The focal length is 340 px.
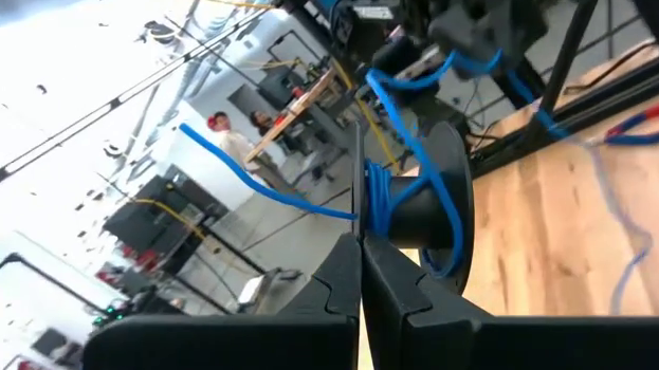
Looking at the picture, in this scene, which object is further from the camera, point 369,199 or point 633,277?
point 633,277

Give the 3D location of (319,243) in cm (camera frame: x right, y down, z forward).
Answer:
(-8.7, 53.9, 314.7)

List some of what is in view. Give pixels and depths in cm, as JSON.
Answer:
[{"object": "black spool", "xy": [429, 205], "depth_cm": 14.4}]

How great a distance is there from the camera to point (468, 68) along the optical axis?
0.916 ft

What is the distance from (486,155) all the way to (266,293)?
272.3cm

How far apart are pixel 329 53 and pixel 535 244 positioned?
2.887ft

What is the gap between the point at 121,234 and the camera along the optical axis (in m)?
2.500

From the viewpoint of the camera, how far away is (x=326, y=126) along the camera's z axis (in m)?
3.200

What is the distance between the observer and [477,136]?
0.771 m

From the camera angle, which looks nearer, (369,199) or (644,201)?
(369,199)

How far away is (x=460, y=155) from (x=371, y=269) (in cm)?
8.2

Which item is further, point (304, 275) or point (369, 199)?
point (304, 275)

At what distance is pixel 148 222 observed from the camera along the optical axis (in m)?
2.520

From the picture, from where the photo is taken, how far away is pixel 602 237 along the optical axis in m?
0.428

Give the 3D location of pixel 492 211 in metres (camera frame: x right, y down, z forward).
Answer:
(0.293, 0.049, 0.612)

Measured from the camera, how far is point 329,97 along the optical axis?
3229mm

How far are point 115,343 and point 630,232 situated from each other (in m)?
0.538

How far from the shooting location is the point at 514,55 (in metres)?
0.241
